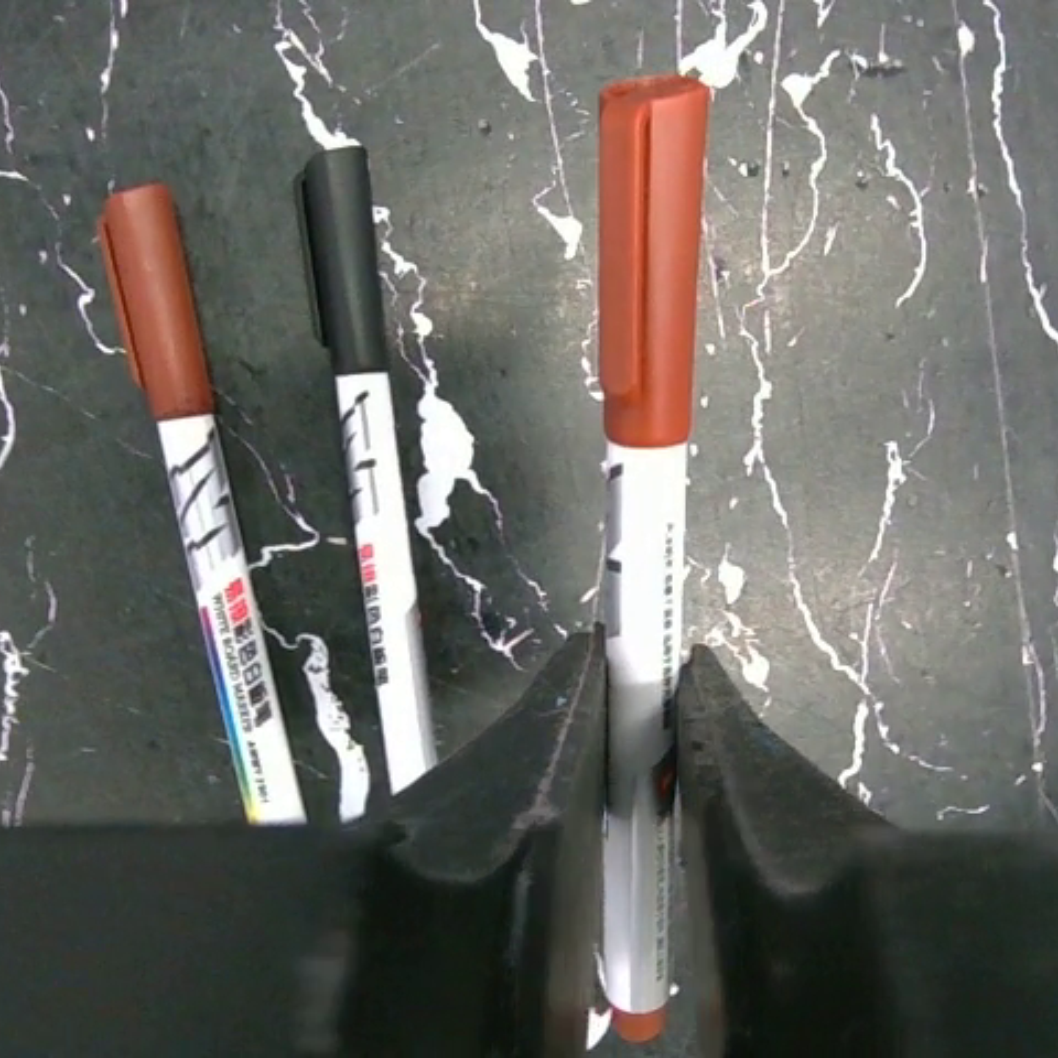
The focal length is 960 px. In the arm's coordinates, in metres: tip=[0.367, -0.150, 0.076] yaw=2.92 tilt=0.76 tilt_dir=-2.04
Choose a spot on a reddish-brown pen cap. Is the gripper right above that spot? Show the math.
Reddish-brown pen cap: at (653, 109)
Going straight down, the gripper lands at: (640, 658)
Offset right in the picture ≈ -0.008 m
Offset up in the picture ≈ 0.070 m
Picture right, in the arm's axes = (cos(yaw), sin(yaw)) = (cos(2.92), sin(2.92)) = (-0.976, 0.220)
Picture up, in the arm's axes = (-sin(yaw), cos(yaw)) = (-0.220, -0.976)
Move = offset right × picture right + offset up × picture up = -0.008 × (-0.976, 0.220) + 0.070 × (-0.220, -0.976) = (-0.008, -0.070) m
Goal = tip + move = (0.367, -0.150) + (-0.008, -0.070) = (0.359, -0.220) m
Distance to move = √((-0.008)² + (-0.070)²) = 0.070 m
Lined up (within 0.02 m)? 0.070 ≥ 0.02, so no
